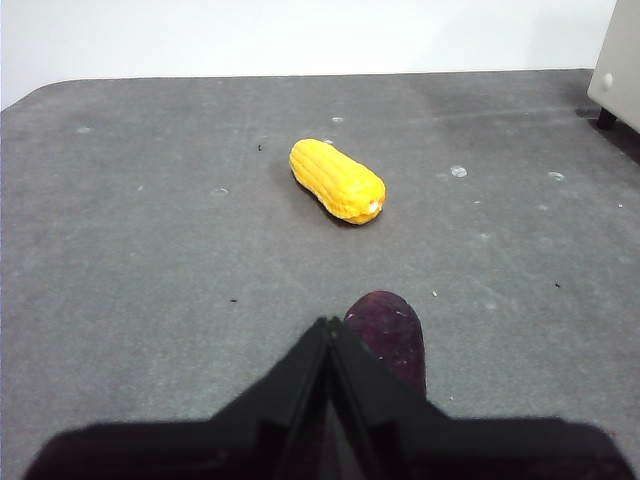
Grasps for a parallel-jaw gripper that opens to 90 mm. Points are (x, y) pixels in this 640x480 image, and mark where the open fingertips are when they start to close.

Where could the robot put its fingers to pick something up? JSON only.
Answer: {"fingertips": [[306, 204], [391, 207]]}

